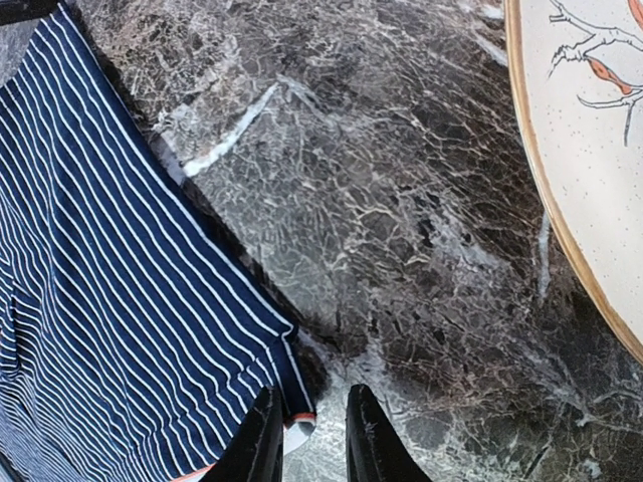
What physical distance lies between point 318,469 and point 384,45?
0.150 meters

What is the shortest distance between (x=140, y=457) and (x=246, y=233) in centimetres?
13.2

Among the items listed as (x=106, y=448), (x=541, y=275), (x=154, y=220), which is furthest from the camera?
(x=106, y=448)

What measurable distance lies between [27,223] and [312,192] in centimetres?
15.2

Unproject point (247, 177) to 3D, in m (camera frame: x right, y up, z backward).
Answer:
(-0.020, 0.020, -0.107)

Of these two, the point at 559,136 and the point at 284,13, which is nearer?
the point at 559,136

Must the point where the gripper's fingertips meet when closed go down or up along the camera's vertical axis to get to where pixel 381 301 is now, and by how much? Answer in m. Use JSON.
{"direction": "up", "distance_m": 0.034}

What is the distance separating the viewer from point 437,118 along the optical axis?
0.091 meters

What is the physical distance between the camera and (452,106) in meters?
0.089

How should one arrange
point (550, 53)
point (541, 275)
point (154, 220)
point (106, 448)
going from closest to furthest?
point (550, 53) < point (541, 275) < point (154, 220) < point (106, 448)

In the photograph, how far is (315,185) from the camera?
0.333ft

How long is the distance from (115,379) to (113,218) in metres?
0.073

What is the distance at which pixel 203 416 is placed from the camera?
0.120 m

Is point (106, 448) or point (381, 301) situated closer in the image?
point (381, 301)

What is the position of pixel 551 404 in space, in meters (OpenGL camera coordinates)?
(0.082, -0.056, -0.090)

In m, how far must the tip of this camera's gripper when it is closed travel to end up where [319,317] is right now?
0.031

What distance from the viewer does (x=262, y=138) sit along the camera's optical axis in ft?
0.341

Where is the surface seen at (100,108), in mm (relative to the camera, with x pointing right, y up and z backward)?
(-87, 55, -117)

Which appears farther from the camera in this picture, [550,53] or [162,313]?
[162,313]

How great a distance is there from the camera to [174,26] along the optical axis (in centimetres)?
10.8

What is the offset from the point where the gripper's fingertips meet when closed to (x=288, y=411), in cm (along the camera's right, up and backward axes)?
(-0.8, -0.5, -1.2)

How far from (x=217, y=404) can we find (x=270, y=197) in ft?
0.262

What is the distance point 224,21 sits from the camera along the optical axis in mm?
103

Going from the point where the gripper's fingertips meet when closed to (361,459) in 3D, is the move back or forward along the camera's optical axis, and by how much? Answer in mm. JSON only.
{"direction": "back", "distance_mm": 28}

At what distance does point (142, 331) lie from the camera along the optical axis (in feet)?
0.400

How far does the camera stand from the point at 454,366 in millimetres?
97
